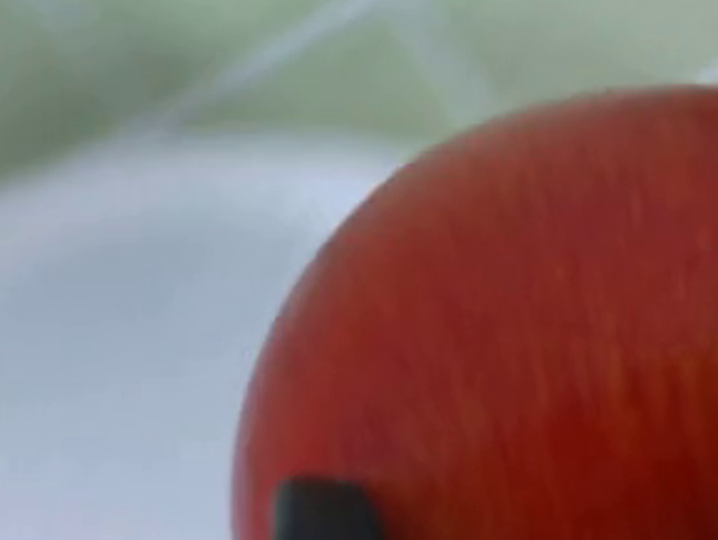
> please estimate depth for the point at column 127, row 179
approx. 23.5 cm
> What is the true 3D distance from the point at column 575, row 142 to the point at column 127, row 179?
approx. 13.1 cm
> Distance from the point at column 68, row 75 to the point at column 18, row 380?
approx. 5.3 cm
> Where along the depth axis is the point at column 60, row 209, counting from the camera?
approx. 23.4 cm
> The point at column 60, row 209 is how far from the point at column 191, row 338?
approx. 3.3 cm
> Depth-wise, which is further back, the point at column 191, row 338 or the point at column 575, row 142?
the point at column 191, row 338
> Let me know the depth of the point at column 18, row 380.
approx. 25.3 cm
